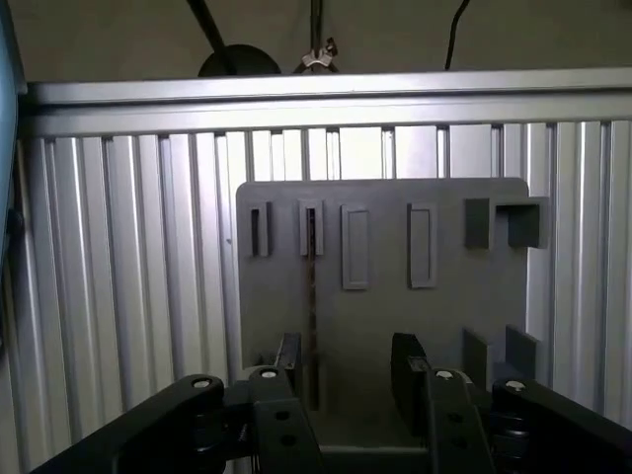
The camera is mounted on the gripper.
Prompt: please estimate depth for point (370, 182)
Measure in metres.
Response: 0.271 m

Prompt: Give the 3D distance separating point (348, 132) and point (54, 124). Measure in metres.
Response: 0.206 m

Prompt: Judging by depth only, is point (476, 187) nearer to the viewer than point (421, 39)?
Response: Yes

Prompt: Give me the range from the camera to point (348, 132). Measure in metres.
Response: 0.276 m

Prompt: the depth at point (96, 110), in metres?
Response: 0.273 m

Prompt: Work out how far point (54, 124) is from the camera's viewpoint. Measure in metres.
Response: 0.271 m

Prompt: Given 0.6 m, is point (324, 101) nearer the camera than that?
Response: Yes

